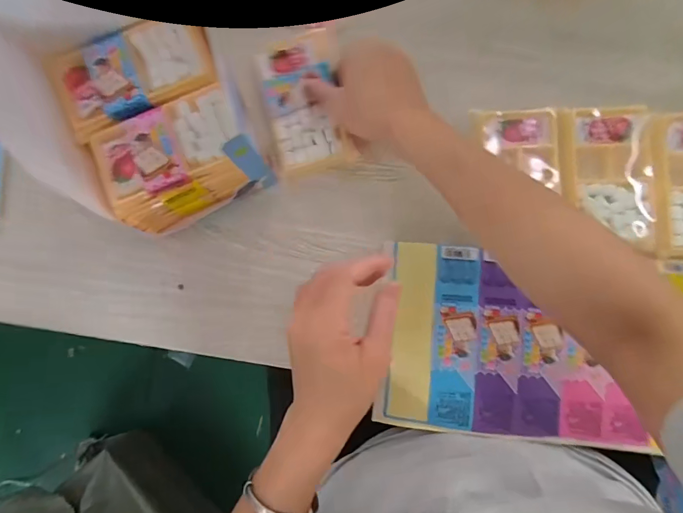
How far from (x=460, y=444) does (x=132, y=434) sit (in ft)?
3.224

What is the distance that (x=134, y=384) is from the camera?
1.028 metres

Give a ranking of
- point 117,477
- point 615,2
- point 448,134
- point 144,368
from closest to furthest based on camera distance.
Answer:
point 448,134, point 615,2, point 117,477, point 144,368

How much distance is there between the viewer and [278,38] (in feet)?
1.300

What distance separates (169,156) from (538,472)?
40.4 centimetres

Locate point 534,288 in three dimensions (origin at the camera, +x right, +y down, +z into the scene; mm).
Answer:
(138, 23, 280)

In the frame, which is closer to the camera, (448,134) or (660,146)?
(448,134)

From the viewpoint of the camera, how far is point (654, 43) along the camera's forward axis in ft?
1.284

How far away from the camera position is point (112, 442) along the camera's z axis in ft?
3.320

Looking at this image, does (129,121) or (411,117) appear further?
(129,121)

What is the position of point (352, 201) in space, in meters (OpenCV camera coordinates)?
(0.011, -0.056, 0.403)

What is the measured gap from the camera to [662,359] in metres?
0.227

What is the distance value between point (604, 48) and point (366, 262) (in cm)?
36.5

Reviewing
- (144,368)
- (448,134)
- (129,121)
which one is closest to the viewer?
(448,134)

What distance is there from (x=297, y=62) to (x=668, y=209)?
14.87 inches

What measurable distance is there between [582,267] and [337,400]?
0.605 feet

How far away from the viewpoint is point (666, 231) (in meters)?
0.362

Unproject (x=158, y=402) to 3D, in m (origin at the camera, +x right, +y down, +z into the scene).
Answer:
(-0.477, 0.379, 1.021)

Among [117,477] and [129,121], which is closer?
[129,121]

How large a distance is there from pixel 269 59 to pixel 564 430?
45.6 centimetres

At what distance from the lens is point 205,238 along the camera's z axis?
409 mm

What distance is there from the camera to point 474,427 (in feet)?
1.186

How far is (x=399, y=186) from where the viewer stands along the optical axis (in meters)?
0.396
